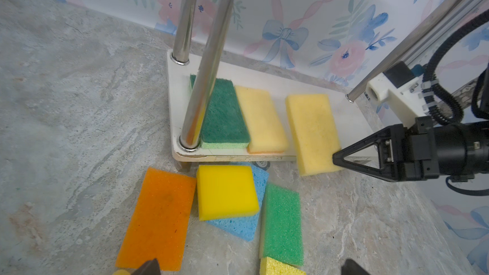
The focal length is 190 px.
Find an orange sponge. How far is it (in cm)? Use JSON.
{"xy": [155, 236], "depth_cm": 22.7}
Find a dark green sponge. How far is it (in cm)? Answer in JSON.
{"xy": [225, 132], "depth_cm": 26.1}
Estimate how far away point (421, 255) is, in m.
0.456
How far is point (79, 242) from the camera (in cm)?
21.2
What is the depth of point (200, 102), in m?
0.186
